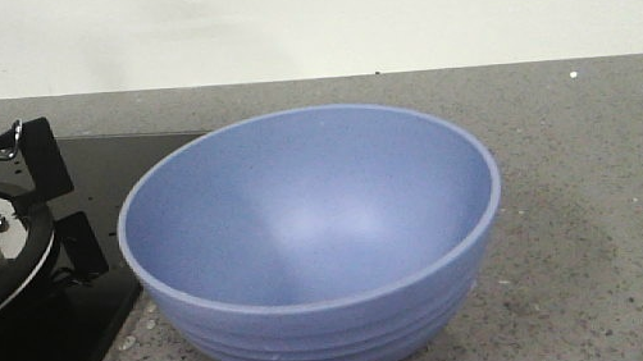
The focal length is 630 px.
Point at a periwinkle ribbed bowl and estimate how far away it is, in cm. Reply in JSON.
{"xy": [310, 243], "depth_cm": 31.8}
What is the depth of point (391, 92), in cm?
48.7
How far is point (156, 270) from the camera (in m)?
0.25
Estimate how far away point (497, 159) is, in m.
0.39
